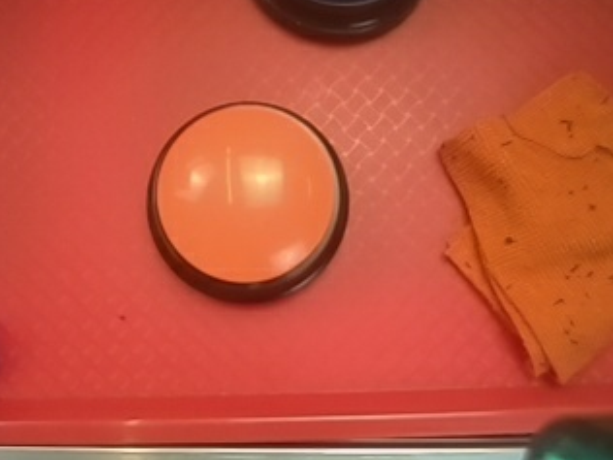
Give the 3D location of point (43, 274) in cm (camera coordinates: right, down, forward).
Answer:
(-12.0, 2.0, 28.8)

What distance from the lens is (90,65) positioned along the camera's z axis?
0.303 m

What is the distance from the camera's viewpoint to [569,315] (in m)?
0.284

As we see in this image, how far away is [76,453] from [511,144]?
0.239 metres

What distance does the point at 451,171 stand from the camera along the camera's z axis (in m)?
0.300

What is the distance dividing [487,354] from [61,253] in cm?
20.1

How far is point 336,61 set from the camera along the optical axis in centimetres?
30.8

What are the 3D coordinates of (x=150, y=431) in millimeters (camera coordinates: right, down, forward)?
(-68, 88, 272)

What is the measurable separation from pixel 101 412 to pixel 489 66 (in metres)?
0.240

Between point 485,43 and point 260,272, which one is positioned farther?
point 485,43

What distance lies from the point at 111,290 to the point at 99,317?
13 millimetres

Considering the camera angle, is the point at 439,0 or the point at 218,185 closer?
the point at 218,185

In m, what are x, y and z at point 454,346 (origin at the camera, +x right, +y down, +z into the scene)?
(0.068, 0.053, 0.291)

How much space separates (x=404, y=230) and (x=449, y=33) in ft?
0.317

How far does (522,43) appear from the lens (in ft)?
1.027

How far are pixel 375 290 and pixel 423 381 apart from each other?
0.047 meters

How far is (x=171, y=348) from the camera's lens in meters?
0.285

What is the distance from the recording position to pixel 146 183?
295mm

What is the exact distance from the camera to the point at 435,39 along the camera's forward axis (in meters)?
0.311

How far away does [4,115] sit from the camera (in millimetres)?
298
